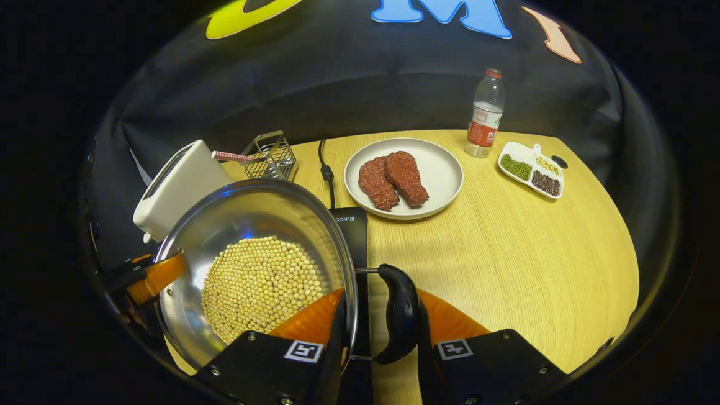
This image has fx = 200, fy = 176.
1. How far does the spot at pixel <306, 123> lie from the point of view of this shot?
roughly 46.1 cm
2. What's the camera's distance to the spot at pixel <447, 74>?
roughly 34.2 cm
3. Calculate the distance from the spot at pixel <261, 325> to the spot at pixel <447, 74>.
roughly 60.0 cm
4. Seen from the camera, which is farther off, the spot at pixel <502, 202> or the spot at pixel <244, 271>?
the spot at pixel <502, 202>
